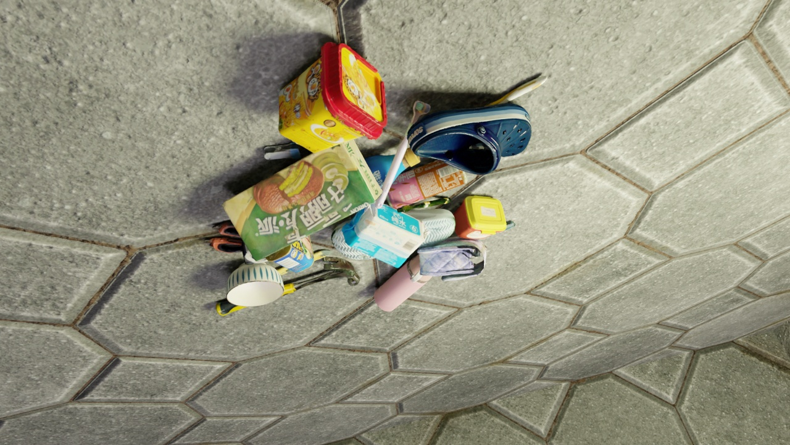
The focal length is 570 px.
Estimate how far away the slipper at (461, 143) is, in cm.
90.0
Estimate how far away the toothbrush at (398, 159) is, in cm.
91.1
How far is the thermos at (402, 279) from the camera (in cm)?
133.5
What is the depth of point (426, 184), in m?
0.992
